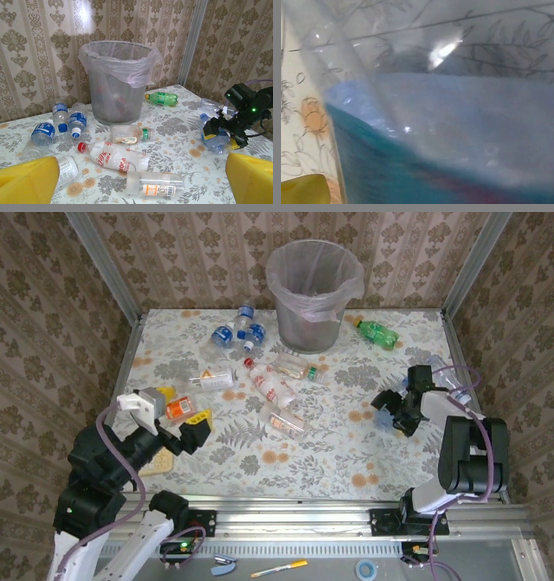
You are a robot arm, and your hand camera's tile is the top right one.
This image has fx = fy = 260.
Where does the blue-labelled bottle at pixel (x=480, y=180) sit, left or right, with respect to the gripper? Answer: Right.
